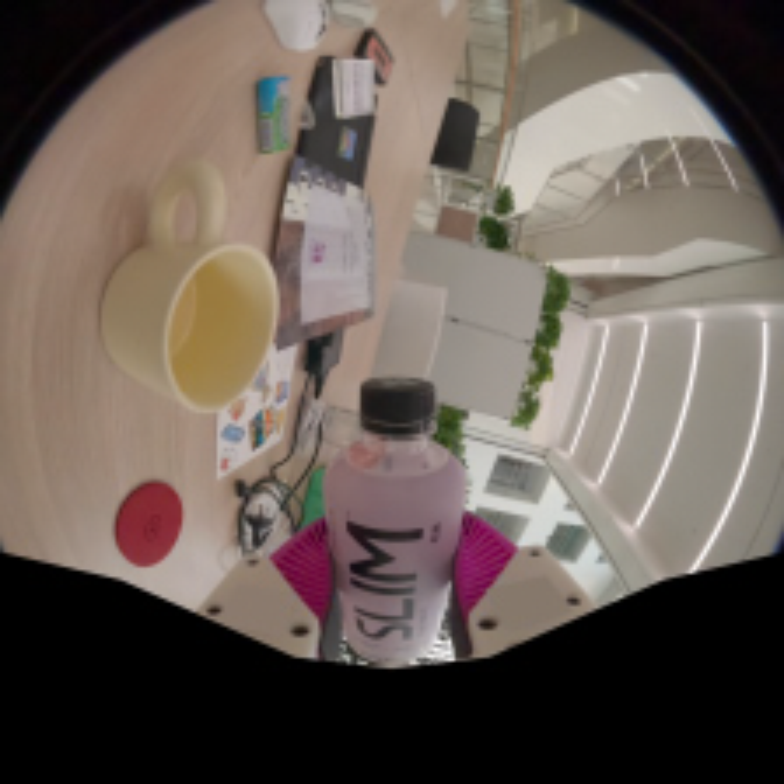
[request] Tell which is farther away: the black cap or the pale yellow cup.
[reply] The pale yellow cup.
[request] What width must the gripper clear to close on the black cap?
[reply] 1 in.
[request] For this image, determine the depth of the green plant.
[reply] 107 in.
